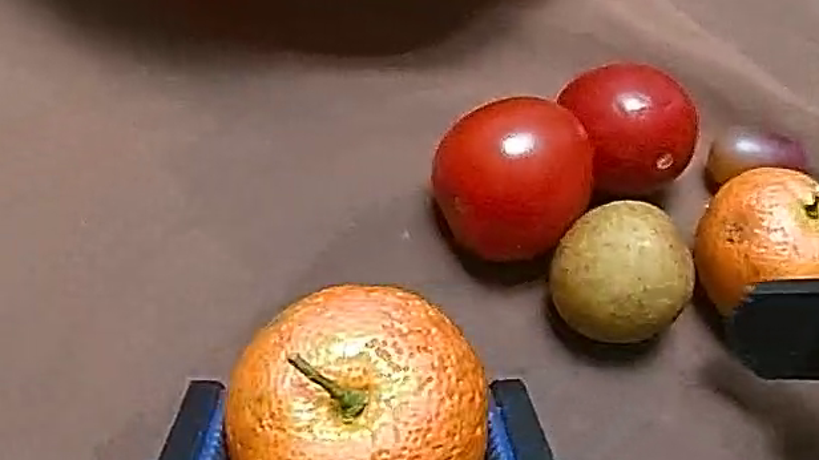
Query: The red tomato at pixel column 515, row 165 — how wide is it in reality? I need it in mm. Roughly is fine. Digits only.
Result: 32
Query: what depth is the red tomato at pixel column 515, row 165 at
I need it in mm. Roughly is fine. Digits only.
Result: 150
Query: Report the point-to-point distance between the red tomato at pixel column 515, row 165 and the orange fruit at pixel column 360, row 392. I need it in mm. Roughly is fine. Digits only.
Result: 63
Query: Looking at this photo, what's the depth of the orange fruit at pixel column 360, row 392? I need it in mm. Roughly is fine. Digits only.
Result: 102
